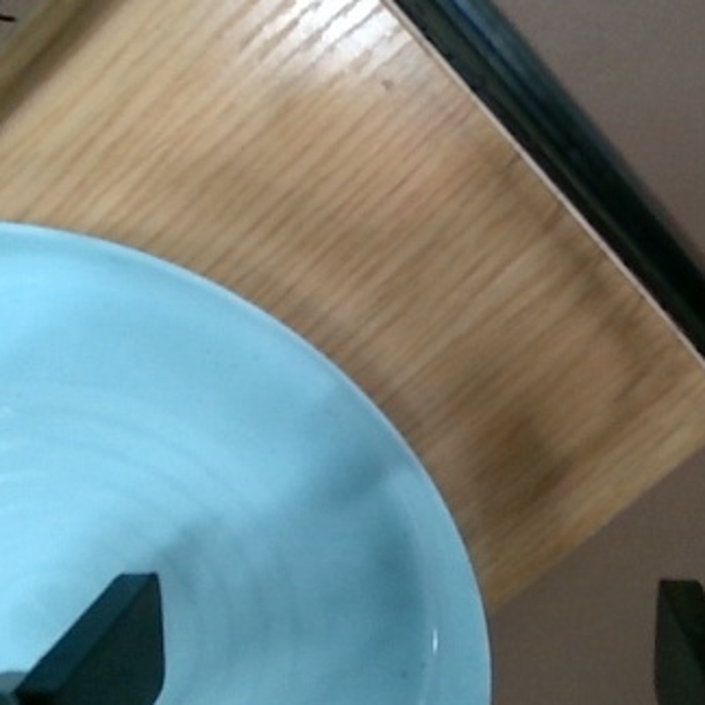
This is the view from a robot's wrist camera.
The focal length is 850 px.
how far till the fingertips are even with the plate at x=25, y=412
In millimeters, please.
8 mm.

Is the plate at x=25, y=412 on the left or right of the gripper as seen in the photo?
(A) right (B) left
B

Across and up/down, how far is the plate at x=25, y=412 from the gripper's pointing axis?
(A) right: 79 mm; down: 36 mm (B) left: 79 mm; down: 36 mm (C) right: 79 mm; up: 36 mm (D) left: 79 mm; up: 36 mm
D

